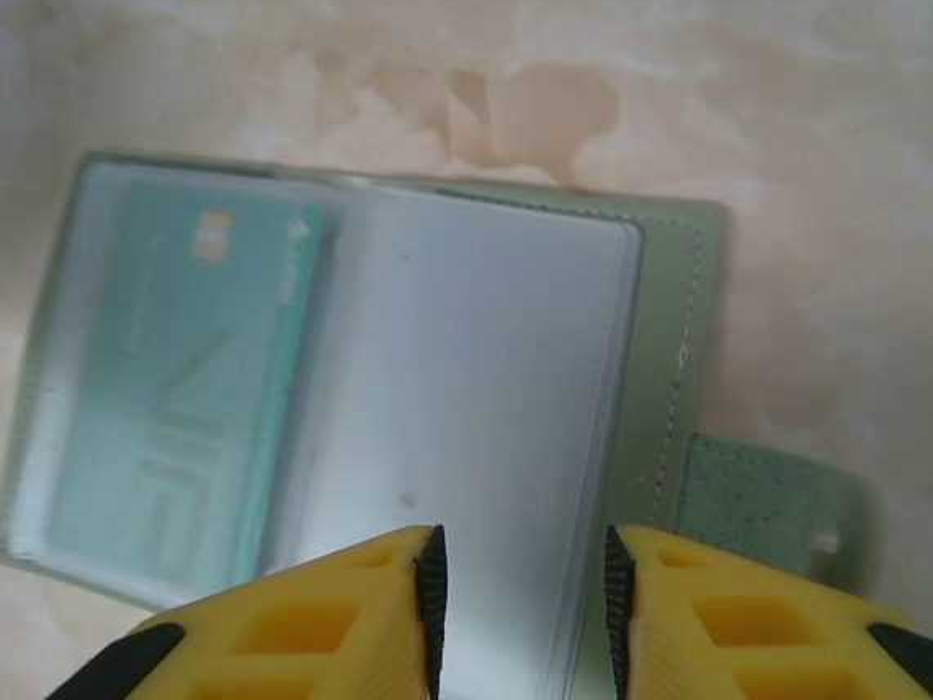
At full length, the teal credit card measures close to 8.9 centimeters.
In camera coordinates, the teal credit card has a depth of 14.1 centimeters.
